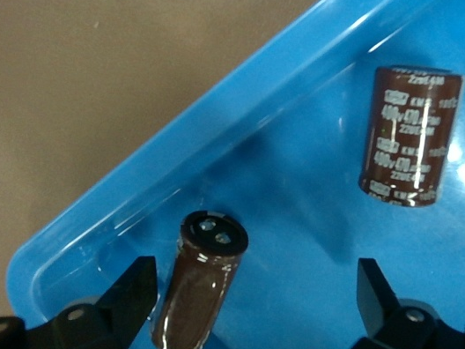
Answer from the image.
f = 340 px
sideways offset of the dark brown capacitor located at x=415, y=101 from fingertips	right by 54 millimetres
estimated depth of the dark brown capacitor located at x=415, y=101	108 millimetres
